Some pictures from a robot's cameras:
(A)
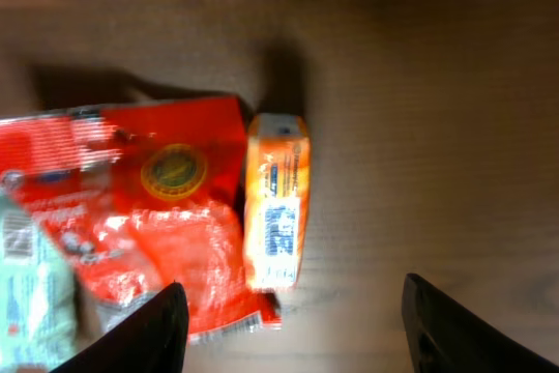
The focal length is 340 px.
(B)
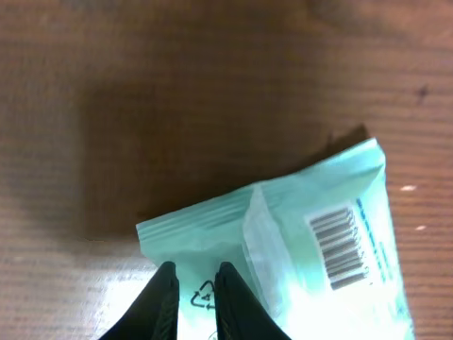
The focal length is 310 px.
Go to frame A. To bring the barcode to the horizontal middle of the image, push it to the right.
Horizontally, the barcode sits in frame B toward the right.
